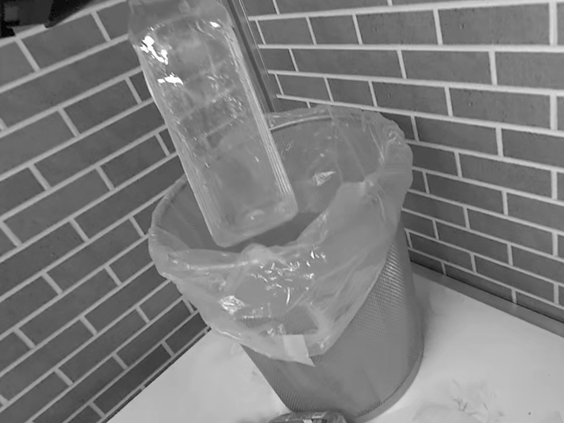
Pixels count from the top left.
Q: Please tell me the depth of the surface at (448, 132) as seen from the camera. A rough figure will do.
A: 52 cm
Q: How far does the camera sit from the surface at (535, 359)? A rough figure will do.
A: 49 cm
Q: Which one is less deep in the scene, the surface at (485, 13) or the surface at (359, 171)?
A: the surface at (485, 13)
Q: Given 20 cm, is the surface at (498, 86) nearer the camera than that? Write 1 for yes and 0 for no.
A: 0
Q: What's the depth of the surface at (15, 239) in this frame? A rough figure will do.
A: 64 cm
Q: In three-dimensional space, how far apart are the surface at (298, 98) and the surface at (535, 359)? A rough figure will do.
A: 51 cm
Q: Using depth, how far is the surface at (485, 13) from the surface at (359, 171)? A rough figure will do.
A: 23 cm
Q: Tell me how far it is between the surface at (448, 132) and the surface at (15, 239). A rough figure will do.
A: 57 cm
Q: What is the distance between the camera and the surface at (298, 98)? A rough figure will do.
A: 74 cm
